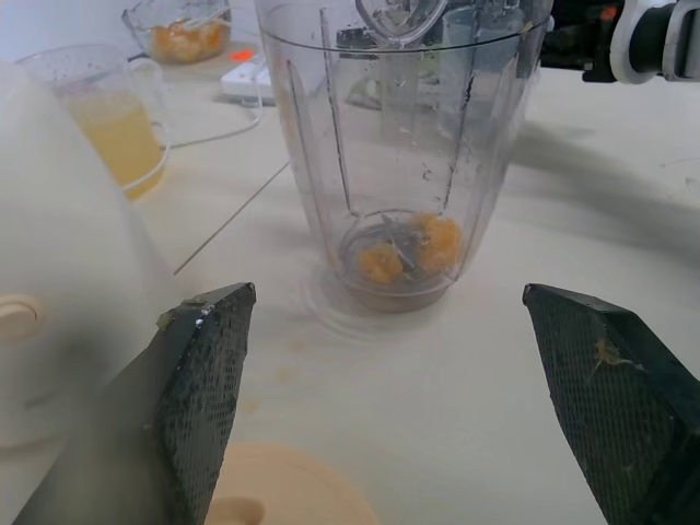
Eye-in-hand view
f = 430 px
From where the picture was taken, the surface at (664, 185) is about 354 millimeters away.
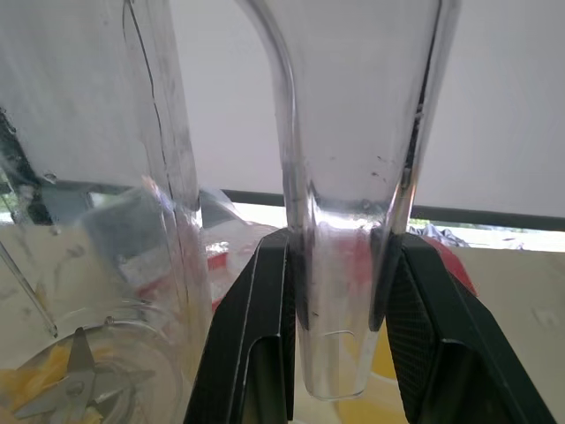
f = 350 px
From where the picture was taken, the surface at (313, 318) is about 89 millimeters away.
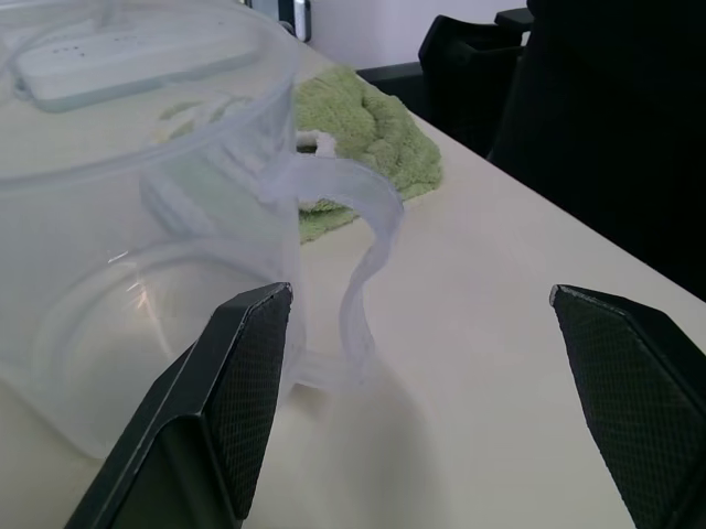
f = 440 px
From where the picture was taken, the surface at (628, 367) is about 70 millimeters away.
